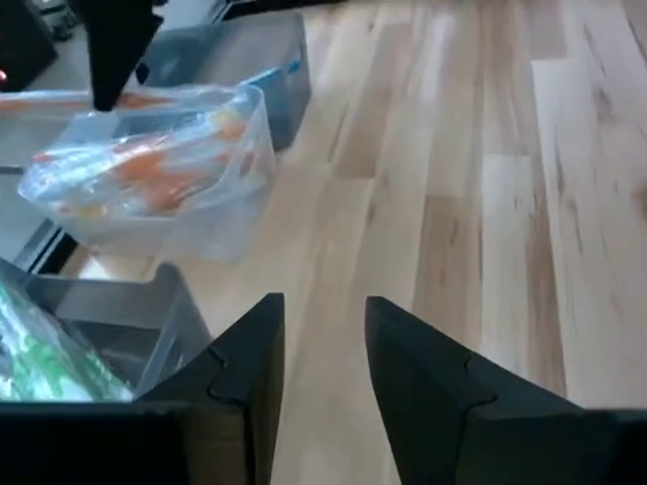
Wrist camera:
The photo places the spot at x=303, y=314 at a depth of 31.1cm.
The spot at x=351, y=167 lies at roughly 40.3cm from the camera.
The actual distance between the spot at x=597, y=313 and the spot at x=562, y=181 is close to 11.5cm.
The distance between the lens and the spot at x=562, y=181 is 34.5cm.
